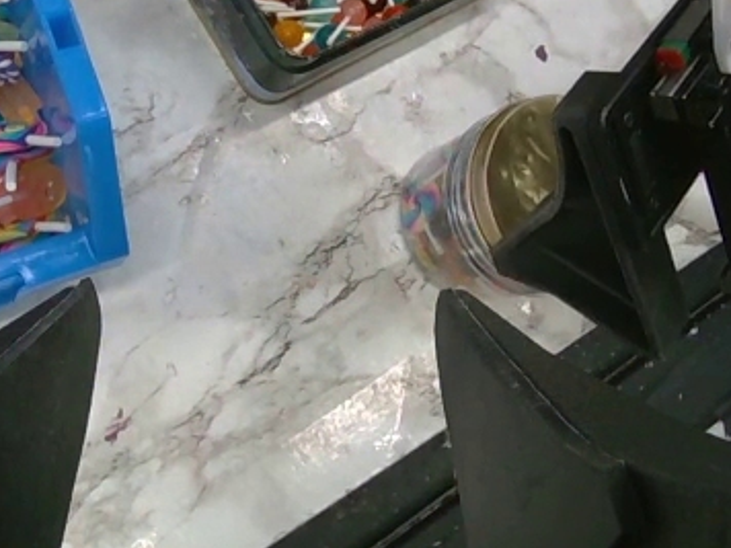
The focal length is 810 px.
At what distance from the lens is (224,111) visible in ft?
1.207

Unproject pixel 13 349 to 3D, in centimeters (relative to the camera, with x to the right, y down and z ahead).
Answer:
(-4.8, 1.0, 10.8)

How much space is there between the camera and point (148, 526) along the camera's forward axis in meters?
0.334

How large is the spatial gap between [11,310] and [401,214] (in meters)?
0.183

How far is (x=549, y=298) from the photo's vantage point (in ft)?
1.377

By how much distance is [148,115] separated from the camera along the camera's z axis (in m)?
0.354

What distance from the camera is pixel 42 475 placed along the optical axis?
0.115 metres

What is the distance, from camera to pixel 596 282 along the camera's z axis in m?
0.281

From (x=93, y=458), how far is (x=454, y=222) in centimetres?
18.0

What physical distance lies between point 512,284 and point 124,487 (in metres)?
0.183

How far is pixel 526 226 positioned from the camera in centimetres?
29.0

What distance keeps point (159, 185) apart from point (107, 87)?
50 millimetres

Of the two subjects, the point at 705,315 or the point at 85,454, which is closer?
the point at 85,454

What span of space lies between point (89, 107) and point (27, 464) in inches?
6.09

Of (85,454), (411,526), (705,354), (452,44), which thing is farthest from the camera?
(705,354)

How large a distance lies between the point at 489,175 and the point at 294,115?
104 millimetres

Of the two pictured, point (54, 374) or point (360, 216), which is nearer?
point (54, 374)

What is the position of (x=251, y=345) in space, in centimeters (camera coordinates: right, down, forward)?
(-5.1, 3.1, 35.9)

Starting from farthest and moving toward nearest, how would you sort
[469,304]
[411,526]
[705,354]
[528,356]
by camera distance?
[705,354] > [411,526] > [469,304] > [528,356]

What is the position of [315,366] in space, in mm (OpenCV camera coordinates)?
(-23, 41, 369)

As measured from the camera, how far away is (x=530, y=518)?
9.3 cm

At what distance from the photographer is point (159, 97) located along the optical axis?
0.357 m

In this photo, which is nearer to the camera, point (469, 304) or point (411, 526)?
point (469, 304)
